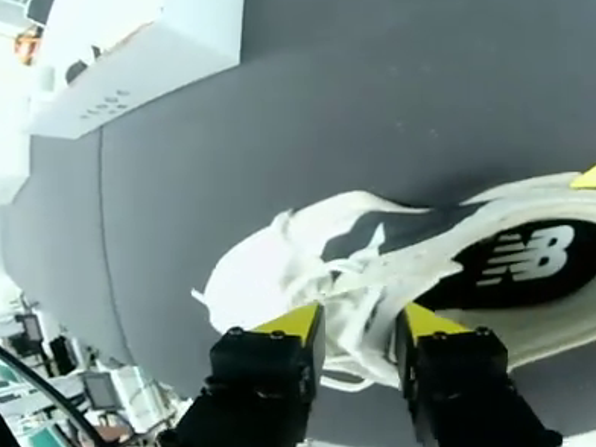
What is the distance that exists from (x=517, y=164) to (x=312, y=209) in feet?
0.470

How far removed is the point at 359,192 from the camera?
8.60 inches

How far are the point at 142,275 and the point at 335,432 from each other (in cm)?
27.1

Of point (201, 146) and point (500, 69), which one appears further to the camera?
point (201, 146)

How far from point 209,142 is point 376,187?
16.0 cm

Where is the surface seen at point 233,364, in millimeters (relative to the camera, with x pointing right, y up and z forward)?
(-21, -44, 92)

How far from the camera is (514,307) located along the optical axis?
0.491 feet

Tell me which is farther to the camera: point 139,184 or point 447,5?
point 139,184

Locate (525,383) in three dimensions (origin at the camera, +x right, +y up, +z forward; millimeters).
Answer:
(162, -132, 178)

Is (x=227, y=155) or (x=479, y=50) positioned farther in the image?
(x=227, y=155)

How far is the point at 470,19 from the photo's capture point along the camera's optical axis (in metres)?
0.168

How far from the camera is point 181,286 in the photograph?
1.052 ft

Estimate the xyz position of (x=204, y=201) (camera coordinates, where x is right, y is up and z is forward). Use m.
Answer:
(-0.088, 0.018, 0.291)

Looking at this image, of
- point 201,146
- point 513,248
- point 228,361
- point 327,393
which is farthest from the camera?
point 201,146

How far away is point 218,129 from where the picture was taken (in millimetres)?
276

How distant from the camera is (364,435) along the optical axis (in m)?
0.247

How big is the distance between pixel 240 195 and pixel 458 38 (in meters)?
0.211

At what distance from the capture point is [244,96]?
0.853ft

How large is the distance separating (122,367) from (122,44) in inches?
69.52

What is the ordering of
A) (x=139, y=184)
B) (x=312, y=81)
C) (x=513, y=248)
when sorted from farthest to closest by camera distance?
(x=139, y=184) > (x=312, y=81) > (x=513, y=248)

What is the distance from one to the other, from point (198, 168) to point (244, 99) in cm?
7.8

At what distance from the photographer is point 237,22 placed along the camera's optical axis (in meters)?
0.251

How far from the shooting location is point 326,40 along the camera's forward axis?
0.221 metres
